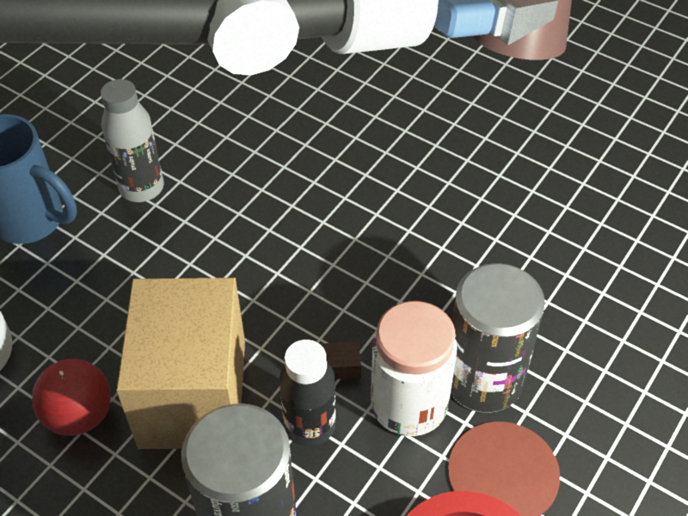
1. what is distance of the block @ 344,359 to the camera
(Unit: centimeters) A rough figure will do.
84 centimetres
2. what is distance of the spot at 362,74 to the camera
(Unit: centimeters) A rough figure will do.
108 centimetres
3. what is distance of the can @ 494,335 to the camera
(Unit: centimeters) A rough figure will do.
74 centimetres
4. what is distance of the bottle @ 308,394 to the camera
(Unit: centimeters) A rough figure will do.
75 centimetres
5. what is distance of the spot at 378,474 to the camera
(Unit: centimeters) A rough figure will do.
80 centimetres
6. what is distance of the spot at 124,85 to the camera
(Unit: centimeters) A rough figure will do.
89 centimetres
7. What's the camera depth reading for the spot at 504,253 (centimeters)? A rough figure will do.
93 centimetres
